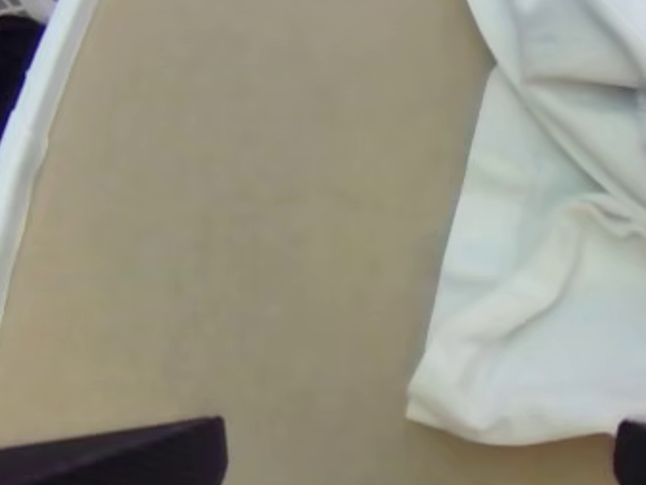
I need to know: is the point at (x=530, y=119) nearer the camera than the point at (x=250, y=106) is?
yes
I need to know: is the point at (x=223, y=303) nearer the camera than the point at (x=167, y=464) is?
no
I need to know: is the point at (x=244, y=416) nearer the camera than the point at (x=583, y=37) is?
no
